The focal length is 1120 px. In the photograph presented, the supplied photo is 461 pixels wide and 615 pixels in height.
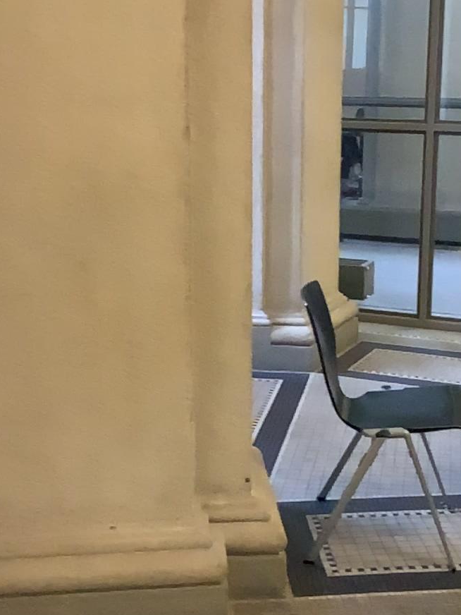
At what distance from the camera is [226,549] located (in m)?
3.39

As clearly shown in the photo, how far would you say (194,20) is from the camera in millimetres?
2913

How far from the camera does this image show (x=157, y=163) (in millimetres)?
2880

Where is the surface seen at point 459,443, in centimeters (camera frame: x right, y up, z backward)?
(90, -53, -438)

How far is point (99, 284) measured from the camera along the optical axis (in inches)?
116

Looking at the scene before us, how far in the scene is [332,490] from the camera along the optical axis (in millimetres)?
3941

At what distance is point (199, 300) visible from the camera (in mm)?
3119

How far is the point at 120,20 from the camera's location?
279cm

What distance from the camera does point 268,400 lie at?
191 inches

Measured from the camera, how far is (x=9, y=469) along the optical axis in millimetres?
3034
